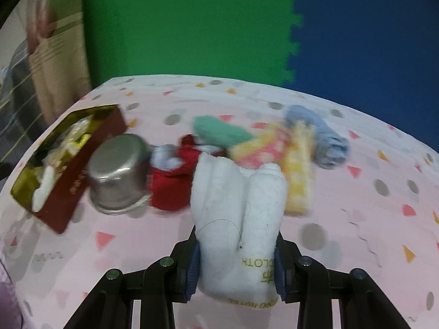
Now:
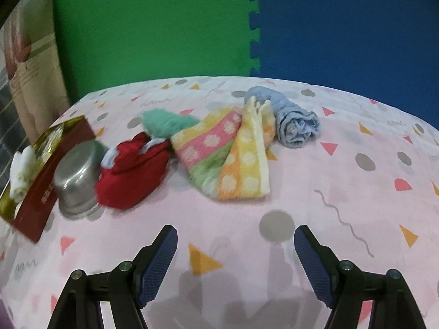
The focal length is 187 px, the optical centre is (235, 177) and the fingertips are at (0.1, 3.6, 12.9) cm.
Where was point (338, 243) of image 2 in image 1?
[356, 254]
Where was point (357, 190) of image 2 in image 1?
[373, 211]
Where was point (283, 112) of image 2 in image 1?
[322, 137]
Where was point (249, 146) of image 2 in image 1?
[296, 166]
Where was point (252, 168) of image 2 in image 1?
[298, 186]
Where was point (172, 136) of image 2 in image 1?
[229, 148]
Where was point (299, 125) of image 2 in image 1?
[335, 150]
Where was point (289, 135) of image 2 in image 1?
[325, 157]
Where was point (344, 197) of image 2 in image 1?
[364, 216]
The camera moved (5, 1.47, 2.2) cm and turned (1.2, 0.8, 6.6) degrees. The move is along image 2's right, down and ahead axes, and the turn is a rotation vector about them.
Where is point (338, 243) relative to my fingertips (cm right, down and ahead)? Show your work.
In image 1: (356, 254)
Lens distortion: too large to triangulate
Depth by eye ≈ 14.0 cm
Right of the camera ≈ 9.1 cm
Down from the camera ≈ 5.8 cm
From the fingertips = (right, down, depth) − fingertips = (9.1, 5.8, 14.0) − (0.1, 3.6, 12.9) = (9.0, 2.2, 1.1) cm
Between the fingers? no
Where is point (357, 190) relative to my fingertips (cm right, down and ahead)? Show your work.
In image 1: (373, 211)
Lens distortion: too large to triangulate
Depth by eye ≈ 17.5 cm
Right of the camera ≈ 13.5 cm
Down from the camera ≈ 1.4 cm
From the fingertips = (right, down, depth) − fingertips = (13.5, 1.4, 17.5) − (0.1, 3.6, 12.9) = (13.4, -2.2, 4.6) cm
Between the fingers? no
